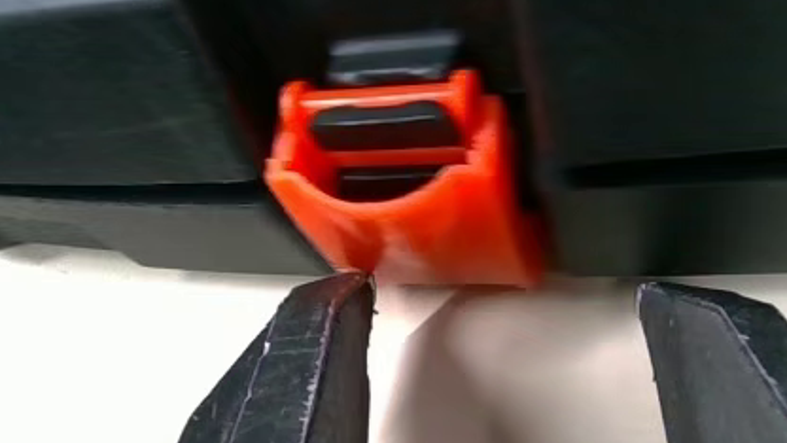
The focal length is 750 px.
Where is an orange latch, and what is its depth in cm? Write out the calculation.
Pixel: (396, 178)
Edges: (274, 194), (514, 177)
Size in pixels = √((514 - 274)² + (194 - 177)²) = 241 px
Physical size ≈ 2.8 cm
Depth = focal length · physical size / size in pixels = 750 · 2.8 / 241 = 8.7 cm
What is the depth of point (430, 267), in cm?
10.1
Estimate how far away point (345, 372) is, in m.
0.089
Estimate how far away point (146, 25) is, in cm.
7.5
